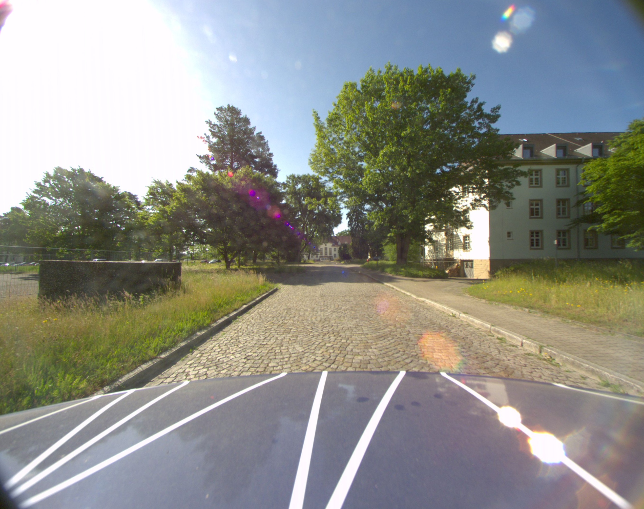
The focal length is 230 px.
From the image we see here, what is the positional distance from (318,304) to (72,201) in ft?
108

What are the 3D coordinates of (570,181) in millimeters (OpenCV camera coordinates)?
(27888, -8184, 25439)

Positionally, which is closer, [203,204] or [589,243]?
[203,204]

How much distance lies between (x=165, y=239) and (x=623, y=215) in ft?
138

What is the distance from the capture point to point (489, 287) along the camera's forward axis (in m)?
9.63

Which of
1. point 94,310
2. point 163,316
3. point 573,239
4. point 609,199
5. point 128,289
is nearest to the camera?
point 94,310

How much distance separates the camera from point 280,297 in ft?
33.5

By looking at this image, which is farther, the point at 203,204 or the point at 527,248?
the point at 527,248

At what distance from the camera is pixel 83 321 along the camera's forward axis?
415cm

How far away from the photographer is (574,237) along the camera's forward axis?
25.4 meters

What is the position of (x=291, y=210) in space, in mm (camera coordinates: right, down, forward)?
(-3424, -4969, 26136)

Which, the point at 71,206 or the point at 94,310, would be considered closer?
the point at 94,310

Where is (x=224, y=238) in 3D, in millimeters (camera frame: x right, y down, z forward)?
(-9386, -1481, 22303)

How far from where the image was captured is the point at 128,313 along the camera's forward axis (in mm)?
5001

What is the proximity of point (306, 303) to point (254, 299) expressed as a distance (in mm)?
1979

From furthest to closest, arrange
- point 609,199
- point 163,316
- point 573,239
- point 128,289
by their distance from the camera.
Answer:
point 573,239, point 609,199, point 128,289, point 163,316

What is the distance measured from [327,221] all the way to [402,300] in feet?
176

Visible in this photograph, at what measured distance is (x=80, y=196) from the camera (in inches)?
926

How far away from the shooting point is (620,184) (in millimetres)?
17742

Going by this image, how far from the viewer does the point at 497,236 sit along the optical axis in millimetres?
25583

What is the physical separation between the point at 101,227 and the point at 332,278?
25.2 m

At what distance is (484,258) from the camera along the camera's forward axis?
87.2ft

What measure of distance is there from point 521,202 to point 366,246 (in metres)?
46.5
